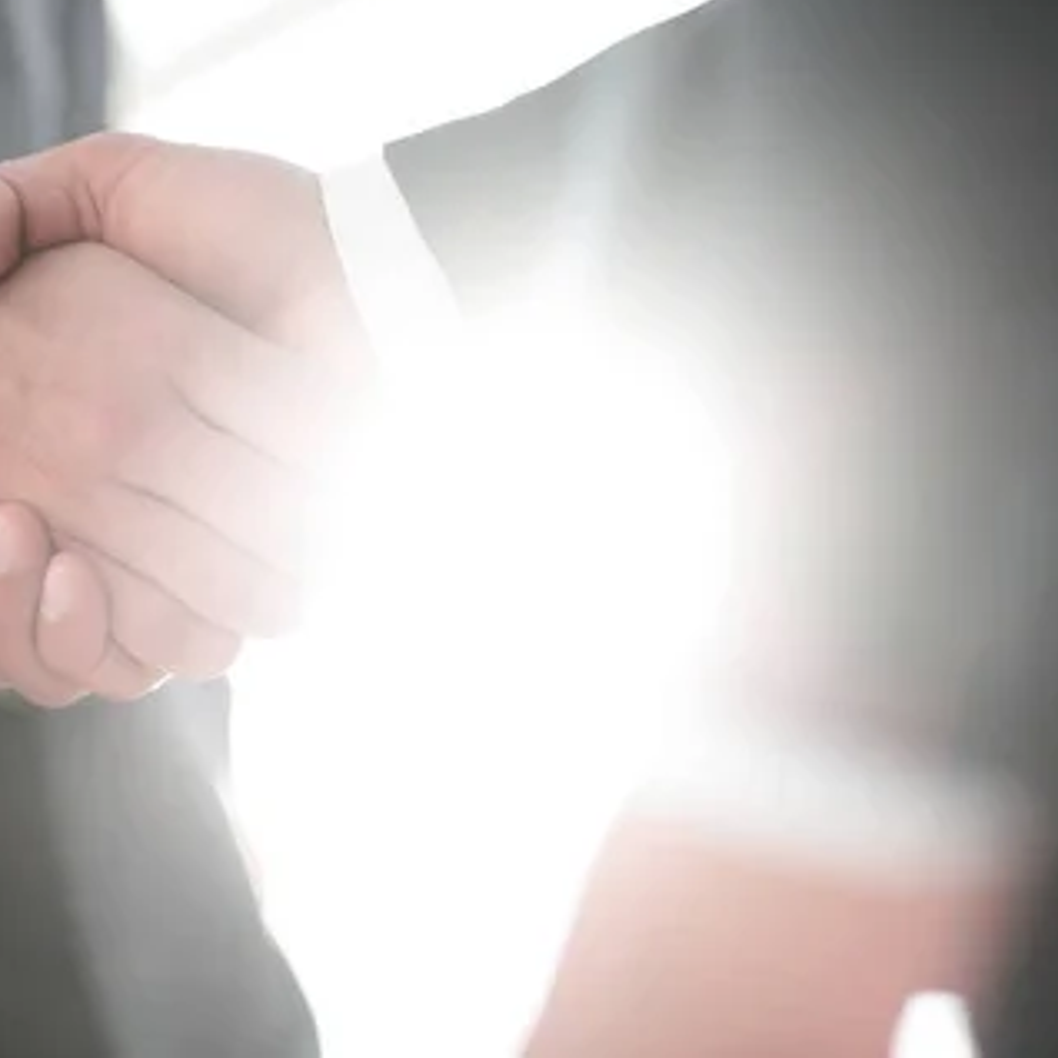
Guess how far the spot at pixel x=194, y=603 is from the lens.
0.835 meters

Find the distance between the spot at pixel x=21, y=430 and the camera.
0.832 meters

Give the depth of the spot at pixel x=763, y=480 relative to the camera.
0.730 meters

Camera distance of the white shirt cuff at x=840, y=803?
0.723 meters

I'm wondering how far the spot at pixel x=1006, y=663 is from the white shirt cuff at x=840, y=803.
0.048 meters

